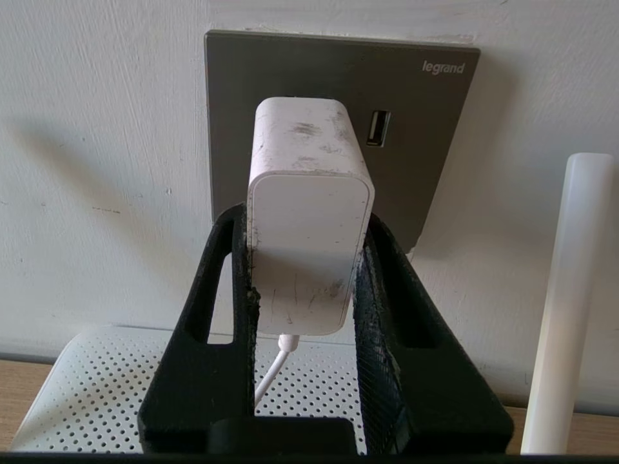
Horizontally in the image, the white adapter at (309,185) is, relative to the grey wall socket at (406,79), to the left.
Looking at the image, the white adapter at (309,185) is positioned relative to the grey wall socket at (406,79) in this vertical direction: down.
